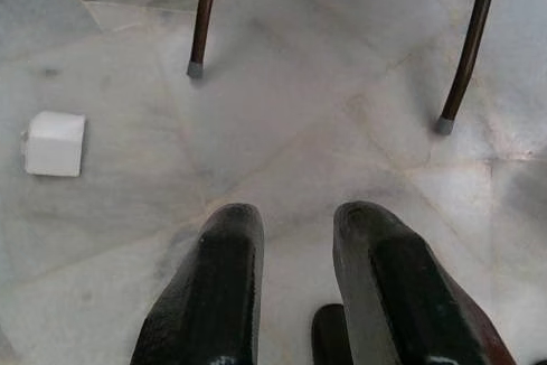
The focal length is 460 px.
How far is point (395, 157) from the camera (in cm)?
71.7
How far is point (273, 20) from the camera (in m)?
0.789
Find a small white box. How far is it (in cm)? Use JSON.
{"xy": [54, 141], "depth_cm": 73.4}
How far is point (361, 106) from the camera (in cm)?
73.9
